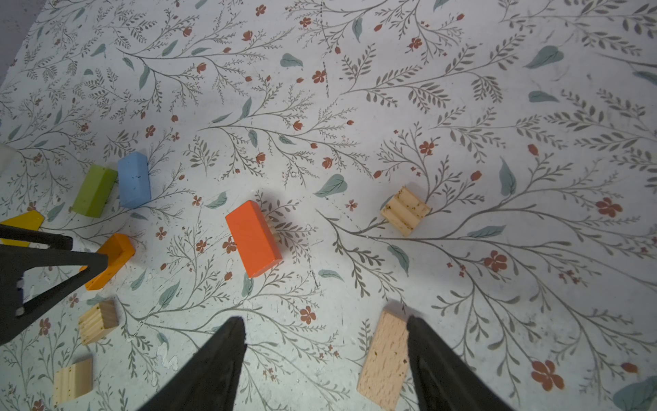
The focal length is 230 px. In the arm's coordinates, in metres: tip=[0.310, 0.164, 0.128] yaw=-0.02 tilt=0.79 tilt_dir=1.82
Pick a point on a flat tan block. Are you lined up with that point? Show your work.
Flat tan block: pixel (384, 359)
Where the gripper would land if it went straight down: (357, 299)
Gap right in the image ~ 0.021 m
Gap up in the image ~ -0.038 m
Image right, in the arm's axes = (cos(yaw), sin(yaw)) = (cos(-0.02), sin(-0.02)) = (1.000, -0.020)
Image up, in the arm's axes = (-sin(yaw), cos(yaw)) = (0.020, 1.000)
Move = gap right * image right + gap up * image up = 0.021 * (1.000, -0.020) + (-0.038) * (0.020, 1.000) = (0.020, -0.038) m
New position = tip + move = (0.310, 0.164) + (0.020, -0.038) = (0.330, 0.126) m
Distance to move = sqrt(0.020**2 + (-0.038)**2) = 0.043 m
Lined up (within 0.02 m)? 0.043 >= 0.02, so no
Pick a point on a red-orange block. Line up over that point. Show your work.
Red-orange block: pixel (253, 238)
Where the gripper would land if it went straight down: (357, 299)
Gap right in the image ~ -0.086 m
Gap up in the image ~ 0.049 m
Image right, in the arm's axes = (cos(yaw), sin(yaw)) = (cos(-0.02), sin(-0.02)) = (1.000, -0.020)
Image up, in the arm's axes = (-sin(yaw), cos(yaw)) = (0.020, 1.000)
Move = gap right * image right + gap up * image up = -0.086 * (1.000, -0.020) + 0.049 * (0.020, 1.000) = (-0.085, 0.051) m
New position = tip + move = (0.310, 0.164) + (-0.085, 0.051) = (0.225, 0.215) m
Distance to move = sqrt((-0.085)**2 + 0.051**2) = 0.099 m
Lined up to begin with (within 0.02 m)? 0.099 >= 0.02, so no
